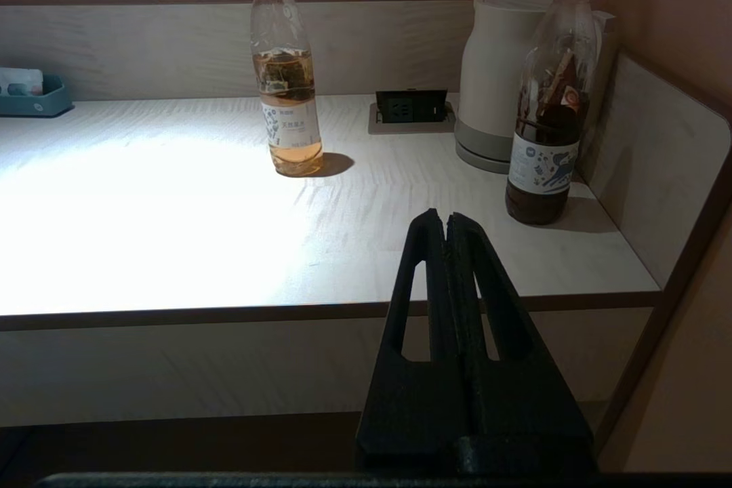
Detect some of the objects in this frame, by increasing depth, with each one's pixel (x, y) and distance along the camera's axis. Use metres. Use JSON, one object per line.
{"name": "amber liquid bottle", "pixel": [558, 74], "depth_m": 0.385}
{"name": "dark brown bottle", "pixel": [552, 141], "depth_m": 0.408}
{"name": "amber liquid bottle", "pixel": [282, 58], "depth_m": 0.471}
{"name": "white electric kettle", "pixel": [497, 48], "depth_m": 0.481}
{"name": "black power socket", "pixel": [410, 106], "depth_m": 0.682}

